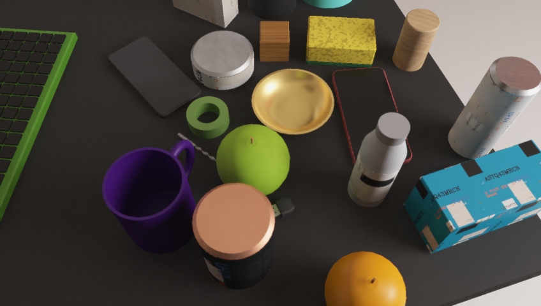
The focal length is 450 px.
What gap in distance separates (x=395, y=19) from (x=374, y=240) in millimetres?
362

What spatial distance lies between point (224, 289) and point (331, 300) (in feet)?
0.391

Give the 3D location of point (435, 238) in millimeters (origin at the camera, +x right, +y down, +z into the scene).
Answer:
(175, 90, 476)

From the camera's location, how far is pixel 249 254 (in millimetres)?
386

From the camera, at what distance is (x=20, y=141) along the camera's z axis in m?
0.554

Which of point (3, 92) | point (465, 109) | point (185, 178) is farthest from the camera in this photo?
point (3, 92)

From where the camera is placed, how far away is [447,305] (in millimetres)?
472

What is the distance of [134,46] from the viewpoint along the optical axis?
25.40 inches

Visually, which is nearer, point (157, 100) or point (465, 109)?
point (465, 109)

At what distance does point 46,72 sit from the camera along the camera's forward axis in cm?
60.7

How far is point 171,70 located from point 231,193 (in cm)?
27.8

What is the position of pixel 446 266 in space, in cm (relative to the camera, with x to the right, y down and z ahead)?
(19.2, 12.4, 49.0)

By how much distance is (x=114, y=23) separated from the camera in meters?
0.681

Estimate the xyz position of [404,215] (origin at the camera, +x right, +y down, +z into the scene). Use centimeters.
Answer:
(15.5, 7.2, 52.1)

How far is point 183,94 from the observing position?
1.970 ft

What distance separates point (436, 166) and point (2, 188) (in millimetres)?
517

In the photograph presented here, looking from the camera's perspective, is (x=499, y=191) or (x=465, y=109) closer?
(x=499, y=191)

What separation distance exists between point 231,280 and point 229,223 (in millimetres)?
79

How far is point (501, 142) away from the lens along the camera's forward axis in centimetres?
135.5

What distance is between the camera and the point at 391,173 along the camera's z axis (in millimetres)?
458

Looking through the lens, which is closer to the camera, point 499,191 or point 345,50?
point 499,191

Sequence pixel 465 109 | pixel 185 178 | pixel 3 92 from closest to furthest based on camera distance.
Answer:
pixel 185 178 < pixel 465 109 < pixel 3 92

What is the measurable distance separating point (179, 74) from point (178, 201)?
24.9cm
